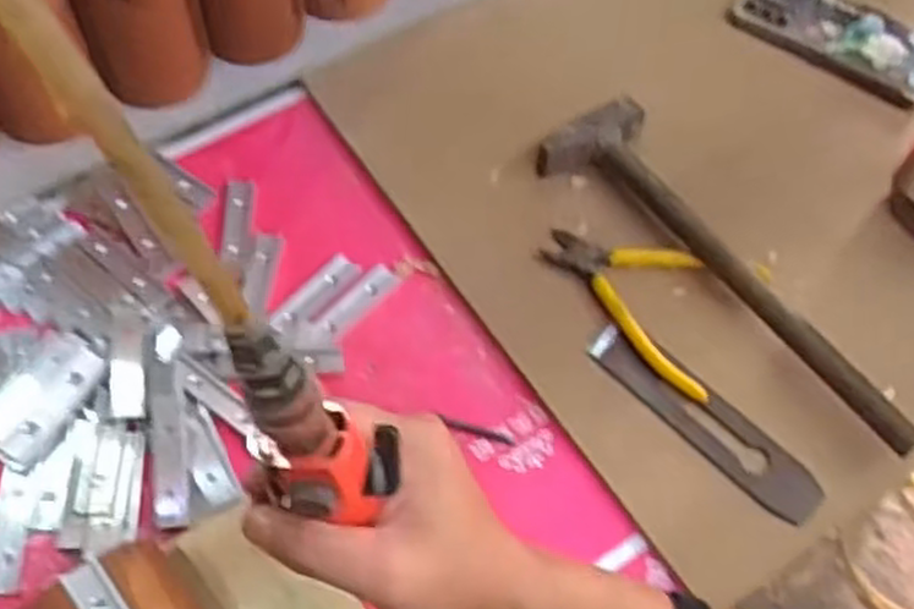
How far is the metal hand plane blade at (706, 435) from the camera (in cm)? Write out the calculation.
Edges: (599, 332), (814, 514)
True size across the line of sight ≈ 17.7 cm
Apparent size = sqrt((814 - 599)^2 + (514 - 332)^2) = 282 px
Focal length ≈ 930 px
Distance from the camera = focal length * true size / apparent size = 930 * 17.7 / 282 = 58.4 cm
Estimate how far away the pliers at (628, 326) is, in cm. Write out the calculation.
Edges: (551, 232), (710, 400)
True size across the line of sight ≈ 15.5 cm
Apparent size = sqrt((710 - 551)^2 + (400 - 232)^2) = 231 px
Distance from the camera = focal length * true size / apparent size = 930 * 15.5 / 231 = 62.4 cm
